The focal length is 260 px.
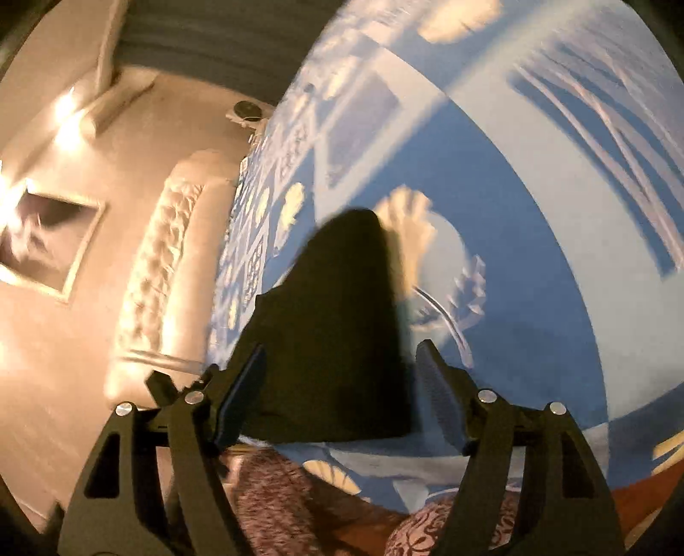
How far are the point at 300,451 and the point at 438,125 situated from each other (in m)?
0.386

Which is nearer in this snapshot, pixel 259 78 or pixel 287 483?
pixel 287 483

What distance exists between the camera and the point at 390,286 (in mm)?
202

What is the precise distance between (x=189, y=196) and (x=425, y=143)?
1.814m

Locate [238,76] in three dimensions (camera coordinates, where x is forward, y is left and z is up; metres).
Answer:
(2.182, 1.173, 2.265)

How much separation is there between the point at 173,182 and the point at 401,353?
2025 millimetres

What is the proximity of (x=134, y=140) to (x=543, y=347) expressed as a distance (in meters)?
2.992

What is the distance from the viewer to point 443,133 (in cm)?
17.8

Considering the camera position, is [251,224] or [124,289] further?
[124,289]

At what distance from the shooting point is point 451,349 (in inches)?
5.64

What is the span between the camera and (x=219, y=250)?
1438mm

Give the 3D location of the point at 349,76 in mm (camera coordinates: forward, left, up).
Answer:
(411, -15, 395)

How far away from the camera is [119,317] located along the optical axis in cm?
119.9

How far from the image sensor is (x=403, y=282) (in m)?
0.193

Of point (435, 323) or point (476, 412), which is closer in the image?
point (476, 412)

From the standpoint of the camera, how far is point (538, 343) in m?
0.097

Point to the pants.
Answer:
[338,334]

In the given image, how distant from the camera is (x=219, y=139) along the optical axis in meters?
2.171
